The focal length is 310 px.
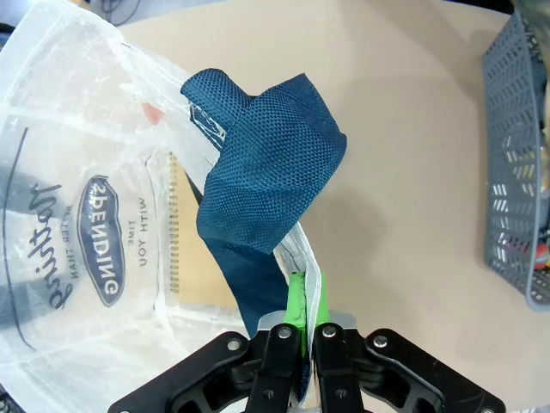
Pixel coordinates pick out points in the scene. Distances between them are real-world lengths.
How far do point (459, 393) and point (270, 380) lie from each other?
0.172 feet

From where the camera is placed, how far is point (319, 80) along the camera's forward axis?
0.35m

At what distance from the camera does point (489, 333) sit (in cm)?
31.3

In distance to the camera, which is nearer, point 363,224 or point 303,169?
point 303,169

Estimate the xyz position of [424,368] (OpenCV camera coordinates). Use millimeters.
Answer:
(43, 46, 77)

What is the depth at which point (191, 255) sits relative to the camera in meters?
0.37

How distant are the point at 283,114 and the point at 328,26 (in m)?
0.32

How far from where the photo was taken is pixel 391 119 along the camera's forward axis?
0.33 meters

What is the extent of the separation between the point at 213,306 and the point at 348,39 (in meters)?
0.37

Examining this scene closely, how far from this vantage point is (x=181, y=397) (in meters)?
0.07

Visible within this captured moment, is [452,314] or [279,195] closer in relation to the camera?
[279,195]

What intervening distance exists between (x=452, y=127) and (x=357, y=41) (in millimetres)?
155

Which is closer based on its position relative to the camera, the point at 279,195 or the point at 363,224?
the point at 279,195

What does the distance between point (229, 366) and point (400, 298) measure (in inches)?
11.80

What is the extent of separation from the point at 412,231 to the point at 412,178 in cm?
6.0

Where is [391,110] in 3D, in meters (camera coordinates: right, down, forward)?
(0.130, -0.119, 0.333)

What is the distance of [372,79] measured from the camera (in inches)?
13.21

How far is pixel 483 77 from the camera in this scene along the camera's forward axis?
0.990ft

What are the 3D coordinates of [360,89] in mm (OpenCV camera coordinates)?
(95, -145, 339)

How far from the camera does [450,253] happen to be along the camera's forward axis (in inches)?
12.77

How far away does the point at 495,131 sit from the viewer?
27.9 cm
